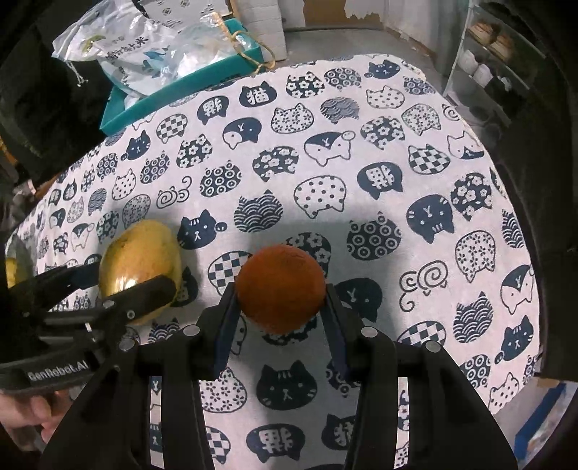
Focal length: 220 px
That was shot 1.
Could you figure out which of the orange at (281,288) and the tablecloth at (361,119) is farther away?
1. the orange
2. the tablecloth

2. the tablecloth

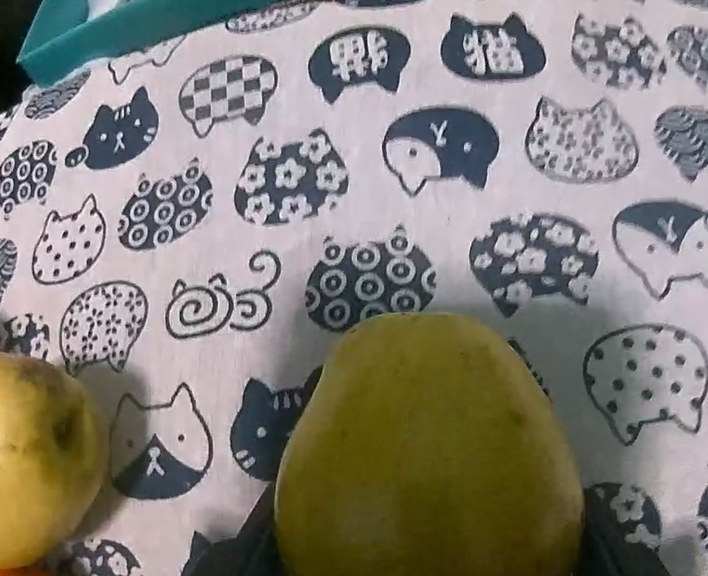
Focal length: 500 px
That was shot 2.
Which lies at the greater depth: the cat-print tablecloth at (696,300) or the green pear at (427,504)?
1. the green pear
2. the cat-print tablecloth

2. the cat-print tablecloth

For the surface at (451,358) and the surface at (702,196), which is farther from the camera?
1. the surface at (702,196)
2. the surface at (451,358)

1. the surface at (702,196)

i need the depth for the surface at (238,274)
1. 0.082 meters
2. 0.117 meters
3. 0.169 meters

3. 0.169 meters

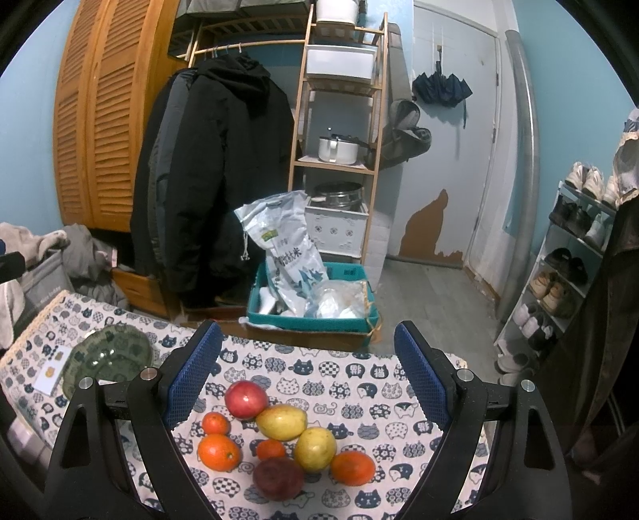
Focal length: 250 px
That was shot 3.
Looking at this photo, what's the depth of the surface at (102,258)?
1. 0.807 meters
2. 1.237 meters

1. 0.807 meters

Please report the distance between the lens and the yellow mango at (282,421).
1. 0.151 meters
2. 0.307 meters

2. 0.307 meters

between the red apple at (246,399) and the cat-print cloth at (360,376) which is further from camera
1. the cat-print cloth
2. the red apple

1. the cat-print cloth

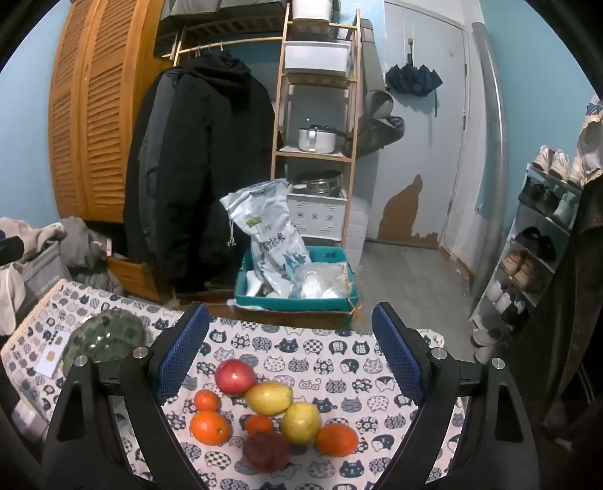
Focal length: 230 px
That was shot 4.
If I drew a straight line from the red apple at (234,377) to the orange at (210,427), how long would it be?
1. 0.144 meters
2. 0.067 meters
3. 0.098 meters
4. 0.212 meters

3. 0.098 meters

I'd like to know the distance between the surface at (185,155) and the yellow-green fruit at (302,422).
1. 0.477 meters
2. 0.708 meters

2. 0.708 meters

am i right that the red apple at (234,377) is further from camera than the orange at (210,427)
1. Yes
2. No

1. Yes

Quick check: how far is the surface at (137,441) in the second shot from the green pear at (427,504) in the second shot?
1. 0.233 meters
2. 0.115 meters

2. 0.115 meters

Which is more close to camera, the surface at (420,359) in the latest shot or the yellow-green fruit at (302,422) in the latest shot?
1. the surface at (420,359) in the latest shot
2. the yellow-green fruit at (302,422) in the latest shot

1. the surface at (420,359) in the latest shot

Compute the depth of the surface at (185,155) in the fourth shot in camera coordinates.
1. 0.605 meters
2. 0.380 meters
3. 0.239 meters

1. 0.605 meters

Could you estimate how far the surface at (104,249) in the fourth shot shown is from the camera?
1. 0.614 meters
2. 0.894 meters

2. 0.894 meters

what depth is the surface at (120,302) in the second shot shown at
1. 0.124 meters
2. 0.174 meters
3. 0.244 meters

2. 0.174 meters

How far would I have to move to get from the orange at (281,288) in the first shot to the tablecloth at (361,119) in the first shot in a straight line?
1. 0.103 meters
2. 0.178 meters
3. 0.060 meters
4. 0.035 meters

2. 0.178 meters

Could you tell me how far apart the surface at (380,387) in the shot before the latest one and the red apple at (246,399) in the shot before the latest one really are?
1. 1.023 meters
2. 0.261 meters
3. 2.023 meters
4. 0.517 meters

2. 0.261 meters

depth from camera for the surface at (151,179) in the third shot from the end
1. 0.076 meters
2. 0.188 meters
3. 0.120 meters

2. 0.188 meters

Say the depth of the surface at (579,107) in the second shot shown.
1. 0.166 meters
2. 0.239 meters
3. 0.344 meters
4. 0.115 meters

1. 0.166 meters

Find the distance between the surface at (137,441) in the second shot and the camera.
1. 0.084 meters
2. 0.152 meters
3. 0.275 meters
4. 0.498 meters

2. 0.152 meters

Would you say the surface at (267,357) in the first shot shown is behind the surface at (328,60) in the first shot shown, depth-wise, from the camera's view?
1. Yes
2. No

2. No

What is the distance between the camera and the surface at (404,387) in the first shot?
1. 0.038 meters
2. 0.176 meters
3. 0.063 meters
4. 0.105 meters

4. 0.105 meters

